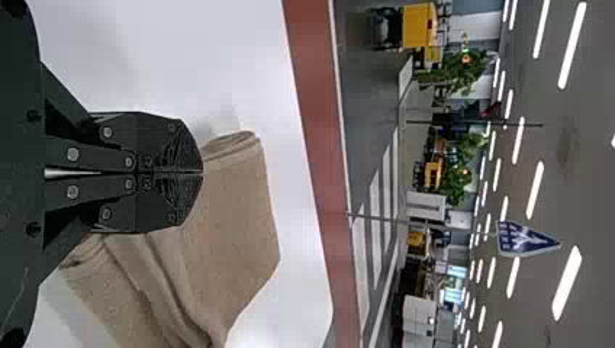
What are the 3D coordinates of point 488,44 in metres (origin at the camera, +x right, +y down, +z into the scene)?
(7.055, -5.030, 12.176)

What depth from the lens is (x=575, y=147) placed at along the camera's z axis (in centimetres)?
444.3

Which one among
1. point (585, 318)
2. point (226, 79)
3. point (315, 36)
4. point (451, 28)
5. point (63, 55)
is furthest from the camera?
point (451, 28)

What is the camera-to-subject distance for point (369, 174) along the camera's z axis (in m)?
4.681

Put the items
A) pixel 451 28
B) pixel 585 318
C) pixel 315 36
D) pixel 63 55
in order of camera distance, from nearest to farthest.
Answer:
pixel 63 55 < pixel 315 36 < pixel 585 318 < pixel 451 28

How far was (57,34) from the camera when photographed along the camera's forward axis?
8.30 inches

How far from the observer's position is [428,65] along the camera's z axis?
26.712 feet

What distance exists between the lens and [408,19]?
4.176 meters

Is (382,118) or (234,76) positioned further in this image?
(382,118)

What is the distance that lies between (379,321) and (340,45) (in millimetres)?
5336

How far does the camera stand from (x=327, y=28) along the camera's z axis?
286.5cm

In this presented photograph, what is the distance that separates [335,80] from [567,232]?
13.163ft

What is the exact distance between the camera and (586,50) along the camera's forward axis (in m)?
4.400

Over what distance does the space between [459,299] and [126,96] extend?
478.04 inches

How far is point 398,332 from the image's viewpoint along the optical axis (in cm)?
776.2

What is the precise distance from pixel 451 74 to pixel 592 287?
5.971 m

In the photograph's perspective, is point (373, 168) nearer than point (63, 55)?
No

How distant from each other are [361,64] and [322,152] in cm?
158.0

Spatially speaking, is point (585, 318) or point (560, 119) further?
point (560, 119)

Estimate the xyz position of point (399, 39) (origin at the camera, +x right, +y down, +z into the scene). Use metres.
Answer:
(1.299, -1.880, 4.423)

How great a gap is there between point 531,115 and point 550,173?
2.183 meters

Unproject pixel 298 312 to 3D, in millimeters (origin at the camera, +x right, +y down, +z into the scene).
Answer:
(-19, 275, 615)

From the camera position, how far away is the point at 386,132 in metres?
5.608
